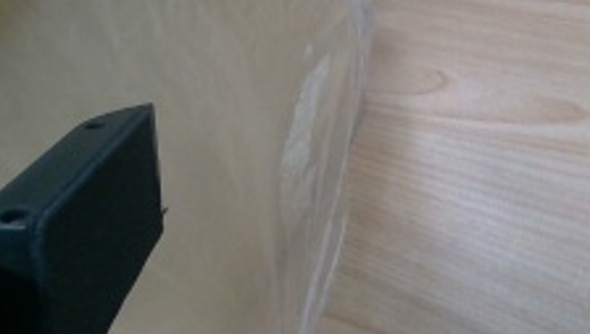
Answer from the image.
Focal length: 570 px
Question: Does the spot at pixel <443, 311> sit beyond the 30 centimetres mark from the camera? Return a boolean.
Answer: False

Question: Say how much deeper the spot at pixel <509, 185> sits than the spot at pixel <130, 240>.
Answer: by 9.6 centimetres

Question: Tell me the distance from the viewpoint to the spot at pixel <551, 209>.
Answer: Depth: 17.6 centimetres.

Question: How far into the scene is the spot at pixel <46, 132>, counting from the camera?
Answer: Roughly 11.1 centimetres.

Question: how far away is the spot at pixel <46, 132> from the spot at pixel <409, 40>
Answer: They're about 16.1 centimetres apart.

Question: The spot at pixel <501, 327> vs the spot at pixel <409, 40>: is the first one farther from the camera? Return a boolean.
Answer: False

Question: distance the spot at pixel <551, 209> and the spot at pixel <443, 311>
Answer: It comes to 4.7 centimetres.

